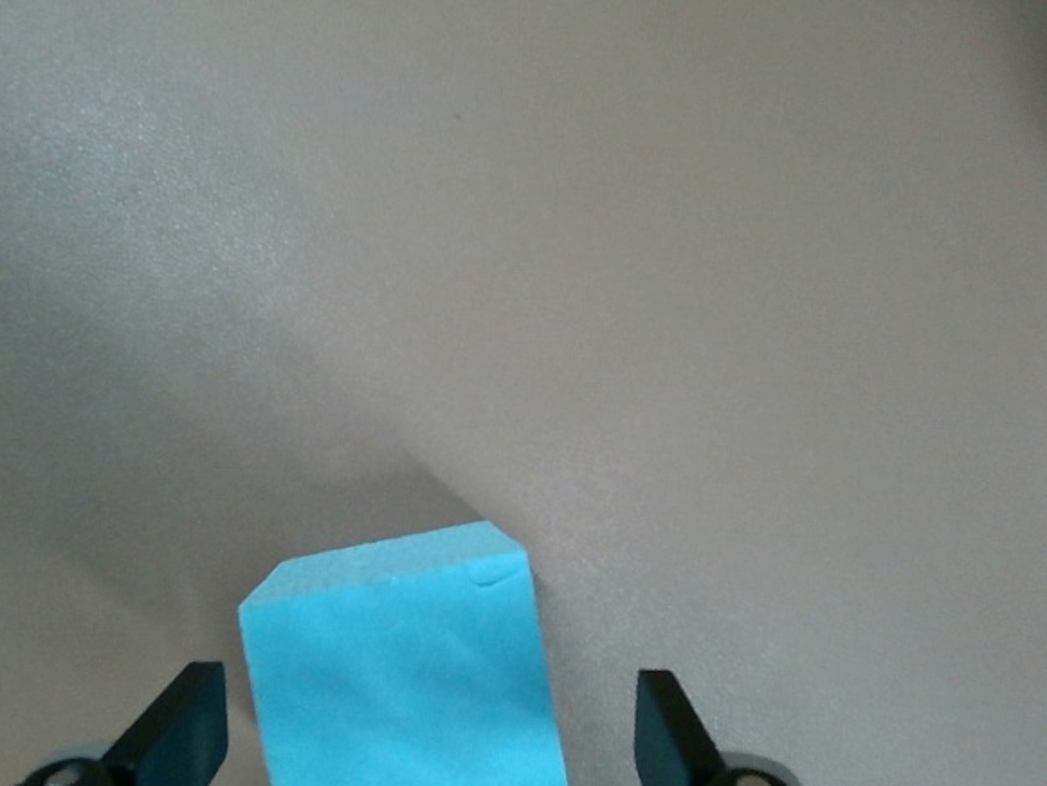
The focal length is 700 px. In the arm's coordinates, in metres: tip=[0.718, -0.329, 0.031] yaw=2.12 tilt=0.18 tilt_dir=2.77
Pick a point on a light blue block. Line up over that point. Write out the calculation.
Light blue block: pixel (408, 693)
Where the gripper would land: (432, 704)
Error right in the picture ≈ -0.006 m
Error up in the picture ≈ 0.012 m
Picture right, in the arm's axes = (cos(yaw), sin(yaw)) = (cos(2.12), sin(2.12)) = (-0.522, 0.853)
Picture up, in the arm's axes = (-sin(yaw), cos(yaw)) = (-0.853, -0.522)
Move = error right × picture right + error up × picture up = -0.006 × (-0.522, 0.853) + 0.012 × (-0.853, -0.522) = (-0.007, -0.011) m
Target = tip + move = (0.718, -0.329) + (-0.007, -0.011) = (0.711, -0.340) m
Distance to move = √((-0.007)² + (-0.011)²) = 0.013 m
Lined up before moving (within 0.02 m)? 0.013 < 0.02, so yes
